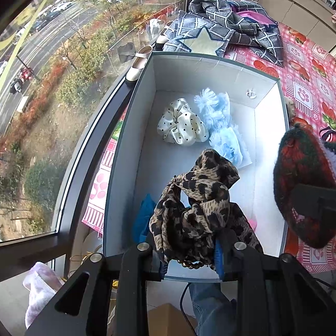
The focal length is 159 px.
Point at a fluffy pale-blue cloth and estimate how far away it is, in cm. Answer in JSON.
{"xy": [221, 124], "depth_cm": 22.1}
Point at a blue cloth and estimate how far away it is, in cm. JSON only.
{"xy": [143, 217], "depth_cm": 20.0}
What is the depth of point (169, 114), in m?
0.22
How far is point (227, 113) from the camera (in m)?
0.22
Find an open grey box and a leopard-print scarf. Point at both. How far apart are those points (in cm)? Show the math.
Open grey box: pixel (123, 145), depth ≈ 16.1 cm
Leopard-print scarf: pixel (195, 207), depth ≈ 8.0 cm
Difference in the image plane ≈ 9.2 cm
Depth difference = 16.1 − 8.0 = 8.1 cm
Straight-line distance = √(difference in the image plane² + depth difference²) = √(9.2² + 8.1²) = 12.3 cm
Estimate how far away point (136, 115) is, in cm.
18.5
